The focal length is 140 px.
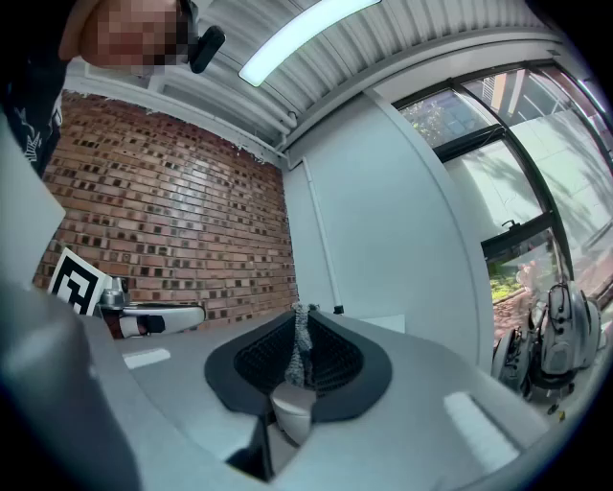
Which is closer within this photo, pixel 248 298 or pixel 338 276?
pixel 248 298

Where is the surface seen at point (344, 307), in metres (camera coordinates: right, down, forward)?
(0.280, 0.466, 0.957)

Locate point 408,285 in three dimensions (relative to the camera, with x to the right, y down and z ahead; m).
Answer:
(0.598, 0.252, 0.713)

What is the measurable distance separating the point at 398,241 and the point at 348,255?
0.352 metres

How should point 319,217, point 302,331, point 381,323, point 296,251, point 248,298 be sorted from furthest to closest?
point 296,251 → point 319,217 → point 248,298 → point 381,323 → point 302,331

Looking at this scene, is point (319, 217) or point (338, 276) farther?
point (319, 217)

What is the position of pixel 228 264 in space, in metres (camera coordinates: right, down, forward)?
(-0.497, 0.147, 0.873)

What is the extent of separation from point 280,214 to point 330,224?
549 mm

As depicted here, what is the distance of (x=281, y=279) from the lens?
116.5cm

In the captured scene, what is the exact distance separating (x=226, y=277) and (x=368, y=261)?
36.12 inches

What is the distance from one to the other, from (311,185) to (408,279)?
1.082 meters

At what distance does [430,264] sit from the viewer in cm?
65.0

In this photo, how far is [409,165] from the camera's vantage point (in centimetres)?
76.8

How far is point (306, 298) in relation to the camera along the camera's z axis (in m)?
1.186

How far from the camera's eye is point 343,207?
42.27 inches

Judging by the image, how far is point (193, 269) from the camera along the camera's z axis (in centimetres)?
69.9

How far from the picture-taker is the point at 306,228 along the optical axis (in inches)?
51.30

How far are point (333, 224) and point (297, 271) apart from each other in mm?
535

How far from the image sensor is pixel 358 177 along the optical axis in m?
1.011

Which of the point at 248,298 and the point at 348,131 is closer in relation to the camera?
the point at 248,298

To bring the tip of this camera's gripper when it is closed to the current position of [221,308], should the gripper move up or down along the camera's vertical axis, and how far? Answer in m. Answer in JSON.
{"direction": "down", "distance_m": 0.343}

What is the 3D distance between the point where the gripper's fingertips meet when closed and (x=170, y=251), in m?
0.891

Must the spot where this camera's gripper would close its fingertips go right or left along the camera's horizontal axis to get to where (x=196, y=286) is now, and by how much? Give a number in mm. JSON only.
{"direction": "left", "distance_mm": 598}

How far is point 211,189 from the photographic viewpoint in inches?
36.04

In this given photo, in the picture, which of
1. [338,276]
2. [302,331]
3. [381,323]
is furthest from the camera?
[338,276]

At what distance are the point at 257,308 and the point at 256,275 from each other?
0.230 meters

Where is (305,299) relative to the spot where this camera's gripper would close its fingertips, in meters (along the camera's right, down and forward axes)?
(0.009, 0.445, 1.085)
